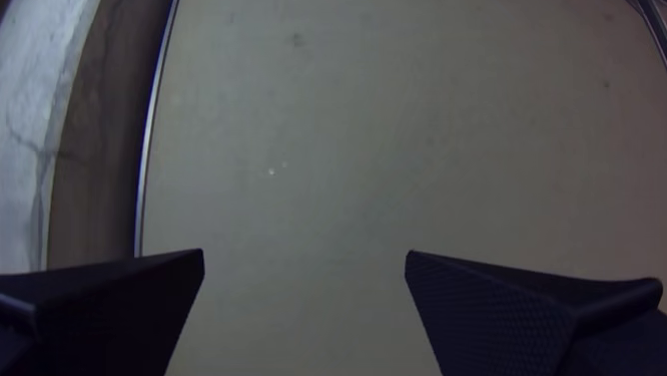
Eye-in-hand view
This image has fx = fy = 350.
The distance of the surface at (249, 70) from the surface at (442, 275) is about 68.4cm.
Depth-wise, of the surface at (393, 305) and the surface at (442, 275), the nearer is the surface at (442, 275).
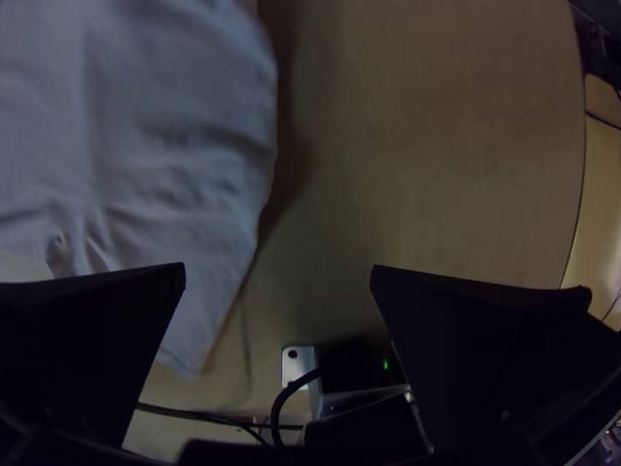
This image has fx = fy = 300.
The distance of the surface at (49, 148) from the surface at (395, 317) is about 25.0cm.
Depth-wise, of the surface at (386, 220) and the surface at (395, 317), the nearer is the surface at (395, 317).
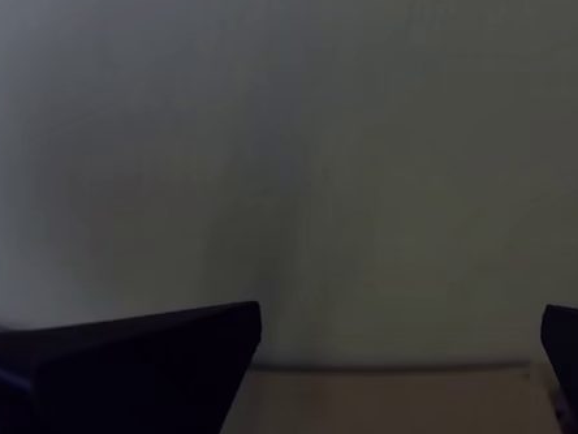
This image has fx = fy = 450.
The distance of the surface at (110, 25) from the surface at (152, 82) is about 7.6cm.
Depth-wise, of the surface at (362, 338) and the surface at (110, 25), the nearer is the surface at (110, 25).
